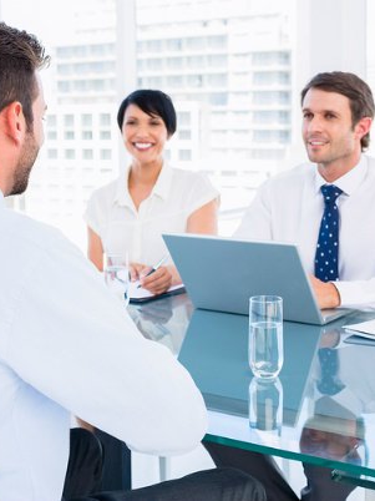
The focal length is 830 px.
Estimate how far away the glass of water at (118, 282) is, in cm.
219.5
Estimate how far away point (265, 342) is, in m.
1.661
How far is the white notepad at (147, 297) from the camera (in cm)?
253.7
